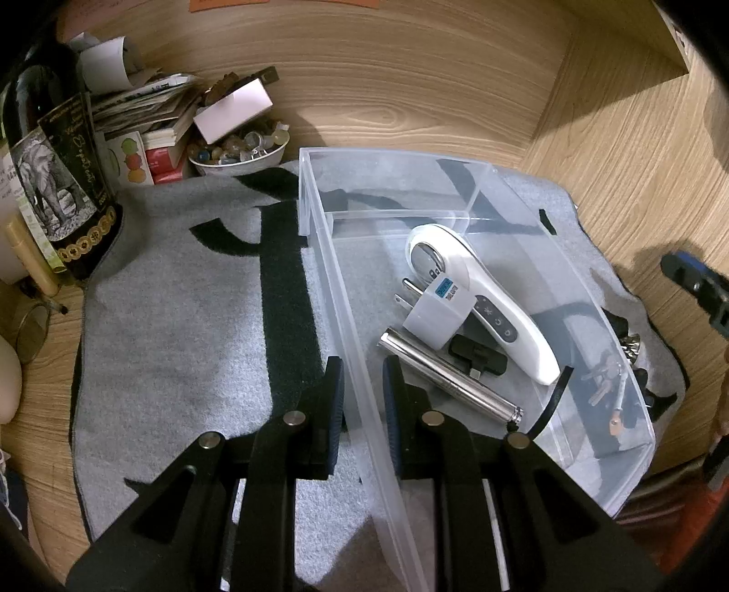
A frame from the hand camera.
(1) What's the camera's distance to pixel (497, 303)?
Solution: That's 17.1 cm.
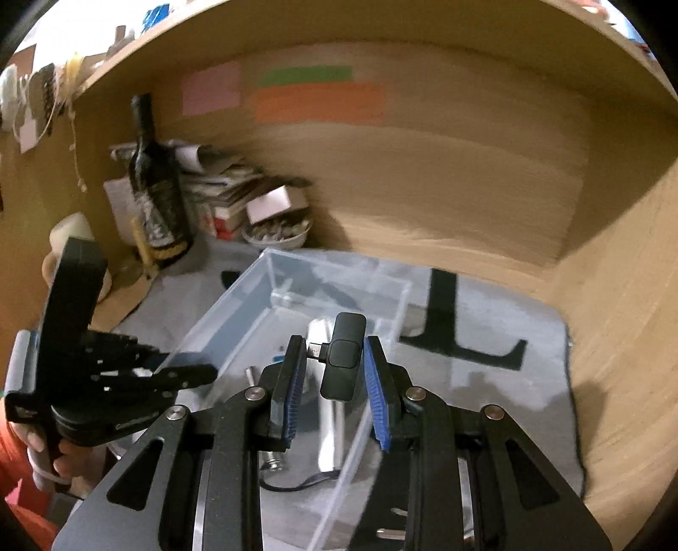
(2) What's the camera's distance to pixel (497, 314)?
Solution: That's 29.7 cm.
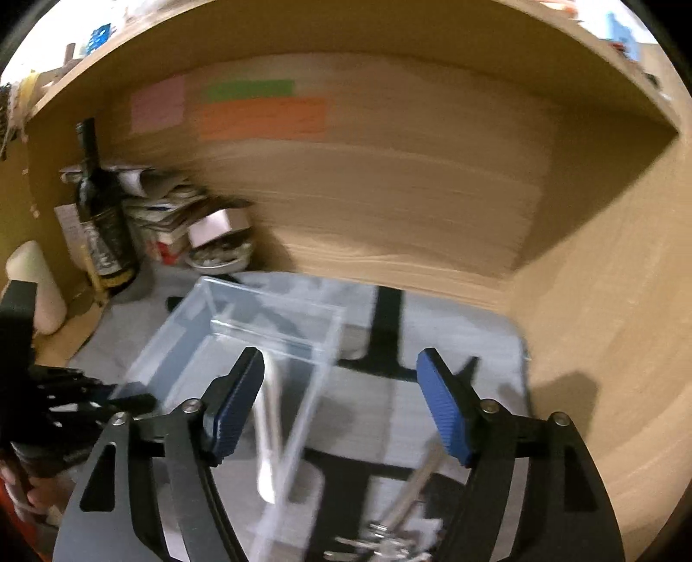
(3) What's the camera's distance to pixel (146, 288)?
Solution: That's 32.7 cm.
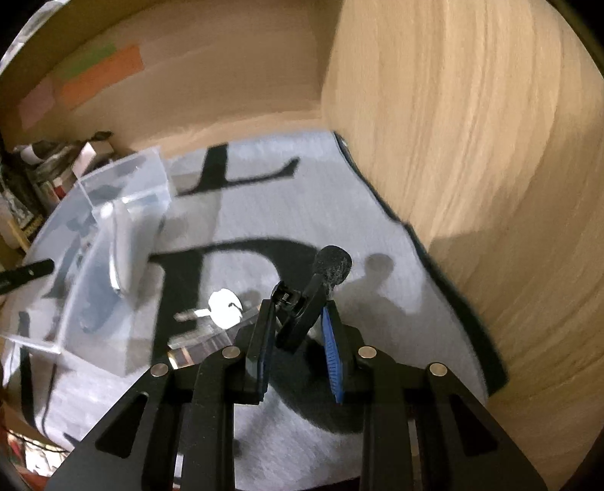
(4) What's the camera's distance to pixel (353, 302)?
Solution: That's 16.7 cm.
